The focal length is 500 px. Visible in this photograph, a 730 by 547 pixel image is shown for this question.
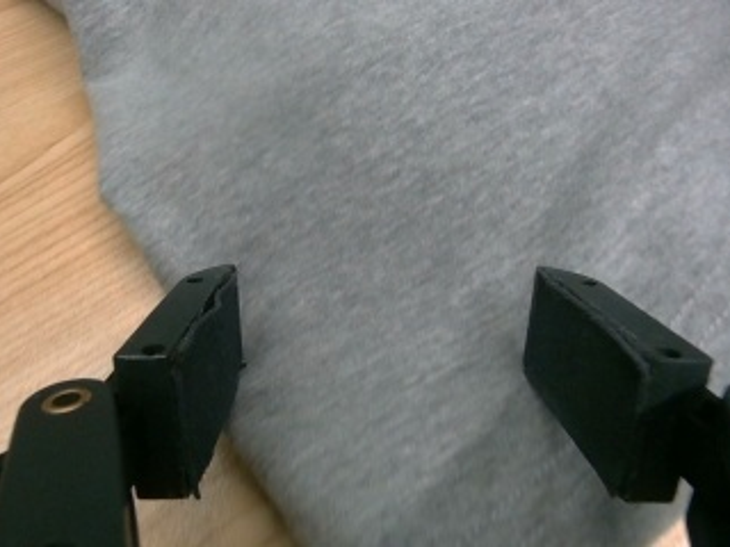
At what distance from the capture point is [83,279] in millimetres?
113

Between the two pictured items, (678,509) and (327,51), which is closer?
(678,509)

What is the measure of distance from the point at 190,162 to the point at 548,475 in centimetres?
9.3

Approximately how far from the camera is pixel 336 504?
0.249 feet

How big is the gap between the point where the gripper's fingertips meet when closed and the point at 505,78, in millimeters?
62

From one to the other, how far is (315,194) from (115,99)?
0.192ft

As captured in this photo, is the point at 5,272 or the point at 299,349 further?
the point at 5,272

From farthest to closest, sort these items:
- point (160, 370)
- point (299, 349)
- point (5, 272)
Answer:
point (5, 272) > point (299, 349) > point (160, 370)

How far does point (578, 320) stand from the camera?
0.08m

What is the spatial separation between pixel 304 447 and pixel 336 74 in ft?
0.26

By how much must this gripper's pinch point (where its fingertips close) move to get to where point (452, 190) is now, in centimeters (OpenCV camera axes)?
(1.7, -2.7, 0.1)

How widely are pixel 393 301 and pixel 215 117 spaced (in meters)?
0.06

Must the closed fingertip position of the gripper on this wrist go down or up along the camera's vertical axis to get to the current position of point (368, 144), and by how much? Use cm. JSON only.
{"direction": "up", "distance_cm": 3.6}

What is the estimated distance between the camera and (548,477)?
0.264 feet

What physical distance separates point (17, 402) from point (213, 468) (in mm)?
45

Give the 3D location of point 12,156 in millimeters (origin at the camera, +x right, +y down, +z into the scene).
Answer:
(-95, -32, 127)

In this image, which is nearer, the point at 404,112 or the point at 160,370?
the point at 160,370

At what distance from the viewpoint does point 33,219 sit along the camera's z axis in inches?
4.69

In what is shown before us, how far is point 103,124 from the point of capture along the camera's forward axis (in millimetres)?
117

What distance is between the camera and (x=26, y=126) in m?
0.13

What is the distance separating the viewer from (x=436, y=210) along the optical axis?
114 millimetres

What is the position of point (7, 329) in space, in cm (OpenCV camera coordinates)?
(-8.0, 1.3, 10.6)

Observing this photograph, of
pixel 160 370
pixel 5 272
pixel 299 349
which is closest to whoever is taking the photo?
pixel 160 370

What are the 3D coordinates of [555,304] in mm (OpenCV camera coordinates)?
(31, 5, 84)

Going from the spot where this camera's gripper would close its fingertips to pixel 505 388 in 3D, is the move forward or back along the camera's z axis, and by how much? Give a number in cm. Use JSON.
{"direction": "back", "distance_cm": 2.6}

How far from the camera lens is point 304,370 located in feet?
0.29
